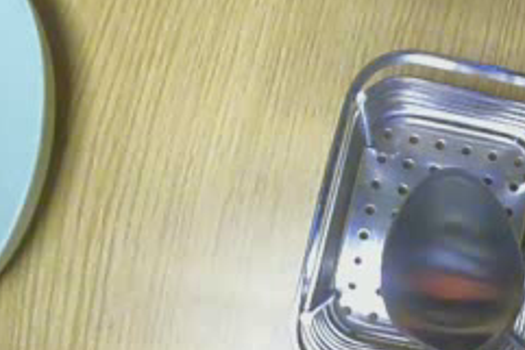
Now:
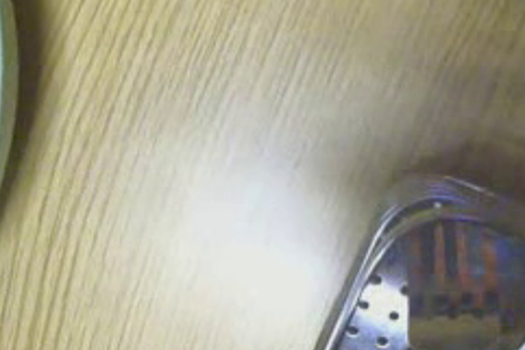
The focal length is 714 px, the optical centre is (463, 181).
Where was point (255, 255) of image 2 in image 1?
[270, 213]
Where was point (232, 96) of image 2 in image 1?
[233, 86]
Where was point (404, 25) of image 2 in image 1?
[360, 11]
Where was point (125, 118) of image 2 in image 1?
[147, 117]
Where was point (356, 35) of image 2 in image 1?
[324, 25]
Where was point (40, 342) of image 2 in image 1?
[86, 330]
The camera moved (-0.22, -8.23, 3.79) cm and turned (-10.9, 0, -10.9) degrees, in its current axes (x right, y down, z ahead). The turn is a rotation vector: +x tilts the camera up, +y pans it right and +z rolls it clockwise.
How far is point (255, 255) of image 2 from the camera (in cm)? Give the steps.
Same point in image 1: (270, 213)
Lens distortion: too large to triangulate
Estimated depth ≈ 23.8 cm
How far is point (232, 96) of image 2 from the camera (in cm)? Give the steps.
Same point in image 1: (233, 86)
Lens distortion: too large to triangulate
Estimated depth ≈ 23.1 cm
